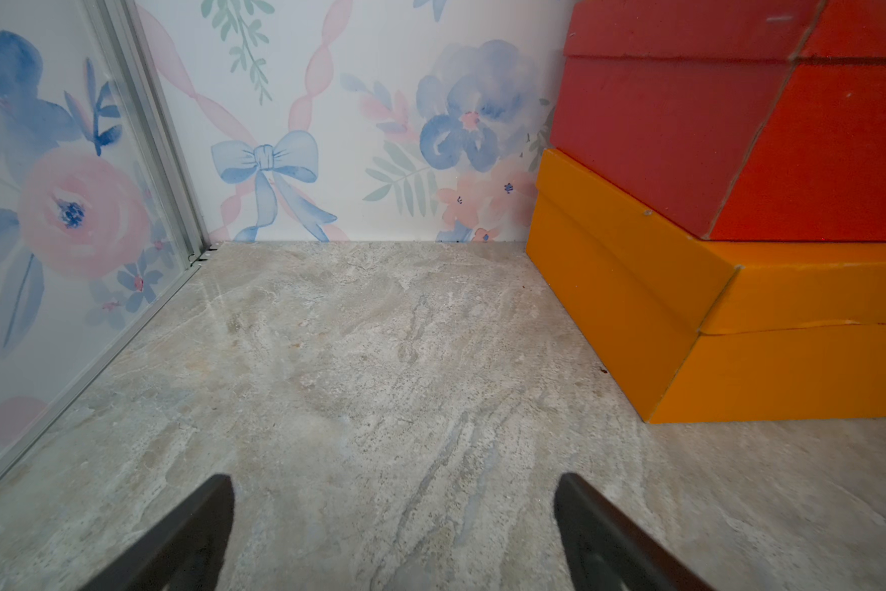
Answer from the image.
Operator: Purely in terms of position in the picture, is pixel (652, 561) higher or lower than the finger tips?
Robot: lower
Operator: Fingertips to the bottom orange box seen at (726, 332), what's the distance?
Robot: 206 millimeters
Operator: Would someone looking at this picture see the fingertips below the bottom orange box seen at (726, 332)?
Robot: yes
